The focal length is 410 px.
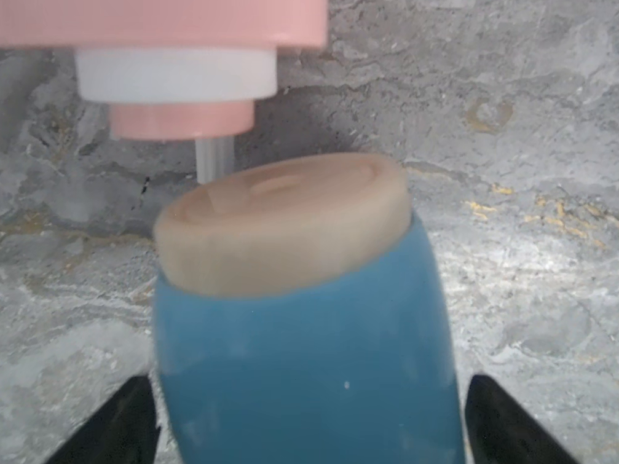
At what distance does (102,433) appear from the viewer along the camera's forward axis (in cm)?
8.3

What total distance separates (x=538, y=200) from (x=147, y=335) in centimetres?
14.7

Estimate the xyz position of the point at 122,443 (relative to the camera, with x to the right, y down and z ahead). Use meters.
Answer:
(-0.036, 0.037, 0.086)

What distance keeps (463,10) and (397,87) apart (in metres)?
0.030

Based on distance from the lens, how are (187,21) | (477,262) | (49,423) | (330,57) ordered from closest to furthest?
(187,21)
(330,57)
(477,262)
(49,423)

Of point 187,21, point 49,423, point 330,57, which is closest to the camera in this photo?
point 187,21

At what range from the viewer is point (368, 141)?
0.135 m

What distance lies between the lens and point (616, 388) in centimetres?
16.3

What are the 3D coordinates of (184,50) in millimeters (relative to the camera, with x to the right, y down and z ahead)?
(-19, -25, 58)

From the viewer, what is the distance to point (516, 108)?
13.1 centimetres

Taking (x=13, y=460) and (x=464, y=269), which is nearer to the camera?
(x=464, y=269)

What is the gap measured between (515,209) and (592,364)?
0.065 metres

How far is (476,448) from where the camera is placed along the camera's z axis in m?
0.094

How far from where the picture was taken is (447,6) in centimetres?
12.1

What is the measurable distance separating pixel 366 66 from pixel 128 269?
107mm

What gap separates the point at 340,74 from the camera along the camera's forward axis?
12.8 centimetres

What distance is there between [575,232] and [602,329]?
3.7cm

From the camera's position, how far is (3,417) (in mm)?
174

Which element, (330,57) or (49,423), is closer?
(330,57)

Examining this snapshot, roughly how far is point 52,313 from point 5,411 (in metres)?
0.046

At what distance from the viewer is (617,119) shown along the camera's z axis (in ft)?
0.429

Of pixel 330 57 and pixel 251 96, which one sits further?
pixel 330 57

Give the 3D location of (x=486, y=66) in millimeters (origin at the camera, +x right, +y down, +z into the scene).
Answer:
(57, -50, 126)
